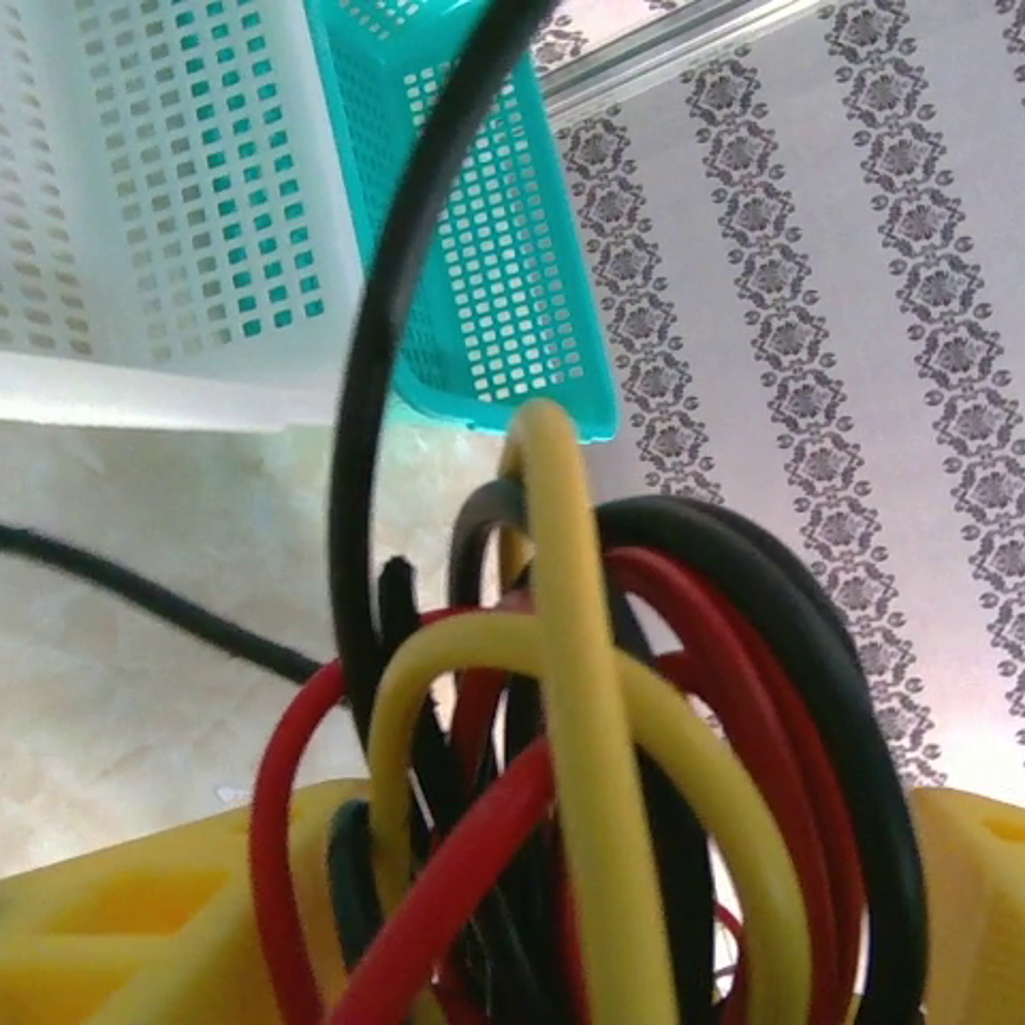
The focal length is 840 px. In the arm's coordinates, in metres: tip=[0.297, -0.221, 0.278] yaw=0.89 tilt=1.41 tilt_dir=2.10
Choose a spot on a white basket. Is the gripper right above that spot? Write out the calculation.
White basket: at (163, 257)
Going straight down, the gripper lands: left of the image
Offset right in the image ≈ 0.002 m
Offset up in the image ≈ 0.272 m
Image right, in the arm's axes = (cos(yaw), sin(yaw)) = (cos(0.89), sin(0.89)) = (0.629, 0.777)
Image up, in the arm's axes = (-sin(yaw), cos(yaw)) = (-0.777, 0.629)
Move = offset right × image right + offset up × image up = 0.002 × (0.629, 0.777) + 0.272 × (-0.777, 0.629) = (-0.210, 0.173) m
Goal = tip + move = (0.297, -0.221) + (-0.210, 0.173) = (0.087, -0.048) m
Distance to move = √((-0.210)² + 0.173²) = 0.272 m
Lined up (within 0.02 m)? 0.272 ≥ 0.02, so no
